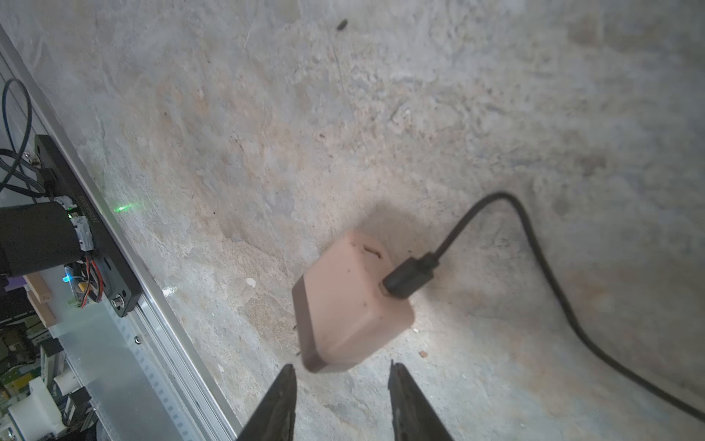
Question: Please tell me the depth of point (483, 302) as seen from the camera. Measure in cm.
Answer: 10.4 centimeters

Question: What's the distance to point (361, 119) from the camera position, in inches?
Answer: 4.3 inches

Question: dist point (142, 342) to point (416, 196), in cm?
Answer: 36.4 centimeters

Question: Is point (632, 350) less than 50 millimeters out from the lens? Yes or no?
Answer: no

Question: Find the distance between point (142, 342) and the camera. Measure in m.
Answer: 0.301 meters

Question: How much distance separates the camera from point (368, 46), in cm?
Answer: 10.0 centimeters

